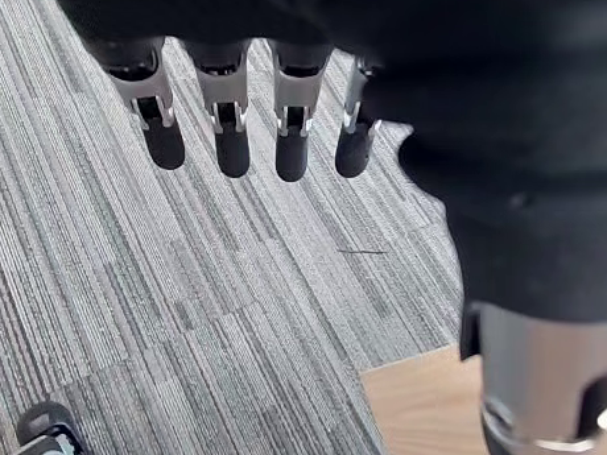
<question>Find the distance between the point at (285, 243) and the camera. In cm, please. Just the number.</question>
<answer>71.1</answer>
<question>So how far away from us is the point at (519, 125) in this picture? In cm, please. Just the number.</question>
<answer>4.3</answer>
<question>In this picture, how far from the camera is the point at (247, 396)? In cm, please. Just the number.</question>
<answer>55.8</answer>
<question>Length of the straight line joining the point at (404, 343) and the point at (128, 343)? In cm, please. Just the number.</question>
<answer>46.4</answer>
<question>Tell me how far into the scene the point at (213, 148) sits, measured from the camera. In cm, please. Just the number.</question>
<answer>74.0</answer>
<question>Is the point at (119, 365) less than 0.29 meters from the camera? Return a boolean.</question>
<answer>false</answer>
